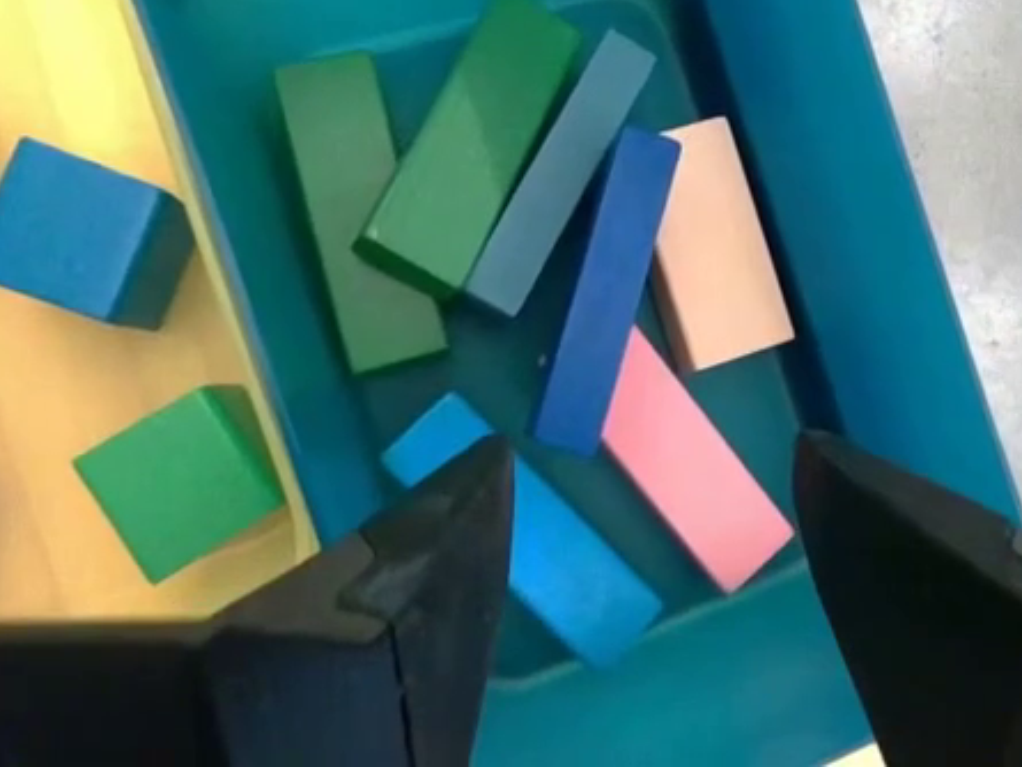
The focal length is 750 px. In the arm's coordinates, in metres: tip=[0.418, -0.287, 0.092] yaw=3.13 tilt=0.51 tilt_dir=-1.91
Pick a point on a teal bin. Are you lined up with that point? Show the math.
Teal bin: pixel (924, 377)
Going straight down, the gripper lands at: (557, 468)
Error right in the image ≈ 0.071 m
Error up in the image ≈ 0.020 m
Image right, in the arm's axes = (cos(yaw), sin(yaw)) = (cos(3.13), sin(3.13)) = (-1.000, 0.012)
Image up, in the arm's axes = (-sin(yaw), cos(yaw)) = (-0.012, -1.000)
Move = error right × image right + error up × image up = 0.071 × (-1.000, 0.012) + 0.020 × (-0.012, -1.000) = (-0.071, -0.019) m
Goal = tip + move = (0.418, -0.287) + (-0.071, -0.019) = (0.347, -0.306) m
Distance to move = √((-0.071)² + (-0.019)²) = 0.073 m
Lined up (within 0.02 m)? 0.073 ≥ 0.02, so no
